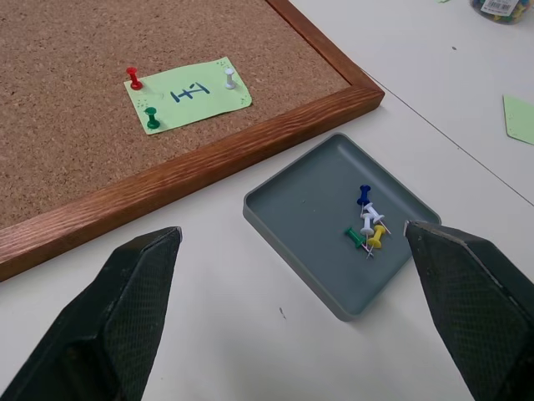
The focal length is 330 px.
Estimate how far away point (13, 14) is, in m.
0.234
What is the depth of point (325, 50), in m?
0.263
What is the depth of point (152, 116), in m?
0.200
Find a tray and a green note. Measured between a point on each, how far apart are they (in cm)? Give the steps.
Tray: at (334, 220), depth ≈ 20.1 cm
Green note: at (189, 95), depth ≈ 21.9 cm
Gap across the image ≈ 12.4 cm
Depth gap = 21.9 − 20.1 = 1.8 cm
Distance = √(gap across the image² + depth gap²) = √(12.4² + 1.8²) = 12.5 cm
